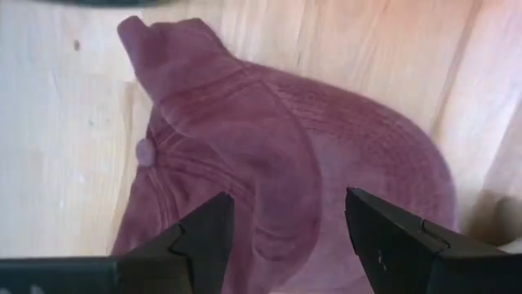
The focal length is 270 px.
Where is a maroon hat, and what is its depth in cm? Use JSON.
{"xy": [285, 180], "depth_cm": 16.8}
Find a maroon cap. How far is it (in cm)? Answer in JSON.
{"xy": [277, 163], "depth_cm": 16.6}
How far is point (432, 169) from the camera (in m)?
0.168
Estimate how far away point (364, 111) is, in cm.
16.0
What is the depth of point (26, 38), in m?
0.154
